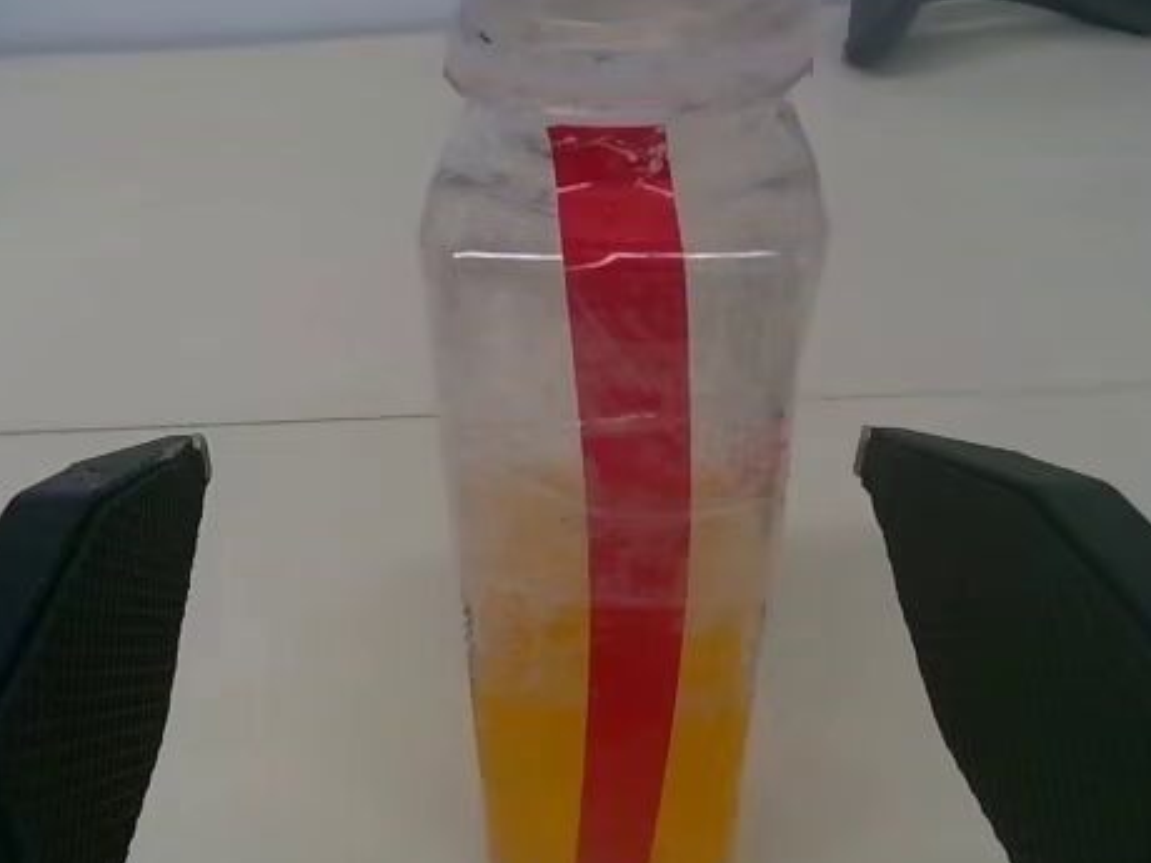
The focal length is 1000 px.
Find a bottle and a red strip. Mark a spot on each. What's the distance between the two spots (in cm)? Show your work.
Bottle: at (624, 226), depth ~ 10.0 cm
Red strip: at (614, 171), depth ~ 10.0 cm
Offset across the image ~ 0.6 cm
Depth offset = 10.0 - 10.0 = 0.0 cm
Total distance = sqrt(offset across the image**2 + depth offset**2) = sqrt(0.6**2 + 0.0**2) = 0.6 cm
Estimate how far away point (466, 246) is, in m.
0.103
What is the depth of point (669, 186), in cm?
9.9
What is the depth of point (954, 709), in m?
0.087
